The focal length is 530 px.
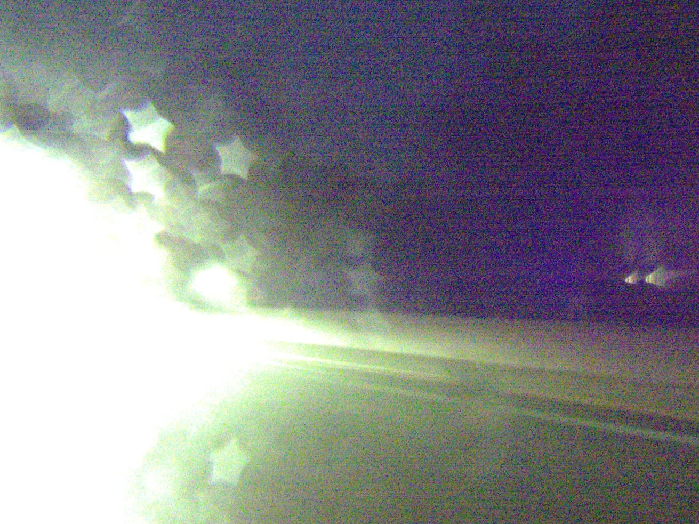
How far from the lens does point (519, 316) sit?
677cm

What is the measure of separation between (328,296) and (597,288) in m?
5.09

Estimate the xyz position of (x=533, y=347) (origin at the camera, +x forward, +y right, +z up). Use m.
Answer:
(6.50, 2.32, -1.05)

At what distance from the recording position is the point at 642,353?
18.5 ft

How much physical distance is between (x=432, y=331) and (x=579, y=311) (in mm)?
2078

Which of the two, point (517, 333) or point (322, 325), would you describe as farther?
point (322, 325)

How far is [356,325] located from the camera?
884 centimetres

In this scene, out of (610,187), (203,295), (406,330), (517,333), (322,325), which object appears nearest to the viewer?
(517,333)

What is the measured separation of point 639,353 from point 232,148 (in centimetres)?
522

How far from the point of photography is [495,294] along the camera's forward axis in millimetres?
8592

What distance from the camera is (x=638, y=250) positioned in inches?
1226

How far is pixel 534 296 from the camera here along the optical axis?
26.6 feet

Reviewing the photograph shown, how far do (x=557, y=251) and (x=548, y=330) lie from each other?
1185 inches

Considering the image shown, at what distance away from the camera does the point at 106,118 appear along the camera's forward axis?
5.42ft

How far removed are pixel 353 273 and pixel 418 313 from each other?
4.54m

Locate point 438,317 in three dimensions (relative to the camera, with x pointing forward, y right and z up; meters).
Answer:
(7.70, 1.30, -0.80)

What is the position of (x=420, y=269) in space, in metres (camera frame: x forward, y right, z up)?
(11.06, 1.49, -0.15)

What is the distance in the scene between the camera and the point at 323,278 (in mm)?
13023

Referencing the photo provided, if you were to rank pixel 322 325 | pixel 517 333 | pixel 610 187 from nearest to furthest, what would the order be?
pixel 517 333, pixel 322 325, pixel 610 187

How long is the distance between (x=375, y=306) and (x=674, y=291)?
4619mm

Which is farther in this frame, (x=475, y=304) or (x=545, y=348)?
(x=475, y=304)

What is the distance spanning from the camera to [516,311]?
7086 mm

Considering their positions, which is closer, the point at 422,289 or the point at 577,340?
the point at 577,340
